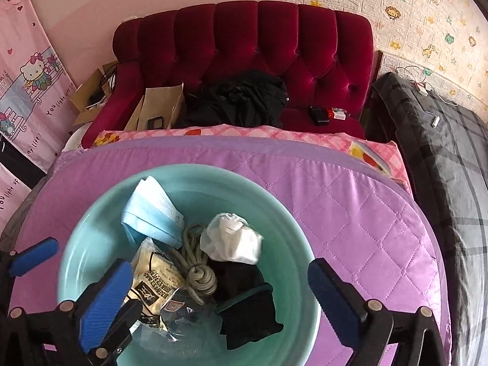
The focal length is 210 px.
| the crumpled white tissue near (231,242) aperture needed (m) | 0.043 |
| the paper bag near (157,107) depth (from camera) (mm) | 897 |
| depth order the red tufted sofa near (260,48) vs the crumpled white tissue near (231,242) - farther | red tufted sofa |
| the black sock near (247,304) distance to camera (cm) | 17.2 |
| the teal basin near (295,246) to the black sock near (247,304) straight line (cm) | 6.7 |
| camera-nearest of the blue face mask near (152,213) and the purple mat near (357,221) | blue face mask |
